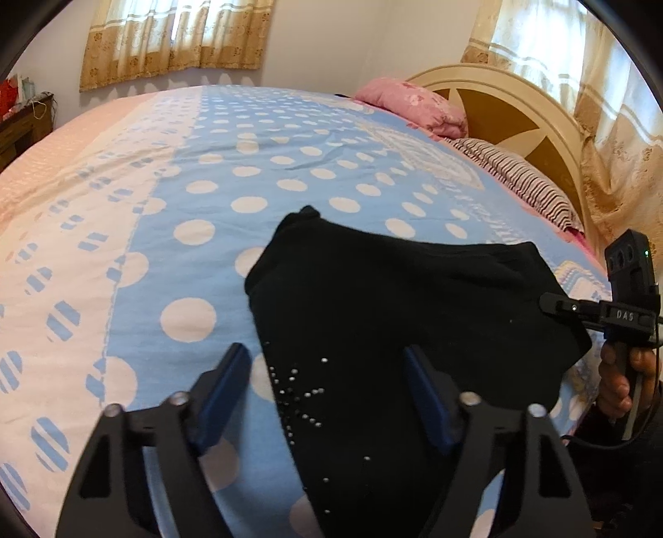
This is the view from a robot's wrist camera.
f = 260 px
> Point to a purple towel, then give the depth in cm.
No purple towel in view, so I can't say.
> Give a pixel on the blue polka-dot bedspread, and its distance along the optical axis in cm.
x=232, y=165, 24.9 cm
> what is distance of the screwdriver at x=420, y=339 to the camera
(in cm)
I can't tell, because I don't see any screwdriver.
